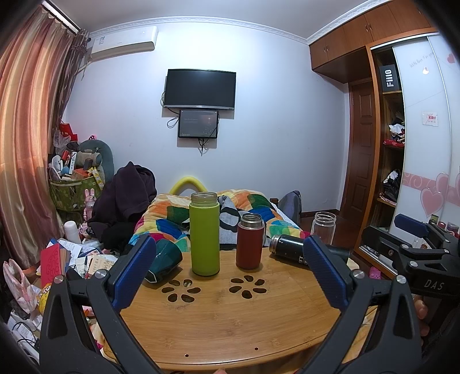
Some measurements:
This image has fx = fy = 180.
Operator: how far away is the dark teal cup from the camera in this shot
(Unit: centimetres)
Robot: 31.9 centimetres.
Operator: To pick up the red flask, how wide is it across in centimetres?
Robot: 6.4 centimetres.
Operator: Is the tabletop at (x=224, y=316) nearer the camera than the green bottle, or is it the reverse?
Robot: The tabletop.
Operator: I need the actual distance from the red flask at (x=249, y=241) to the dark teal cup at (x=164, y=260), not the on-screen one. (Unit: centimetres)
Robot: 18.7 centimetres.
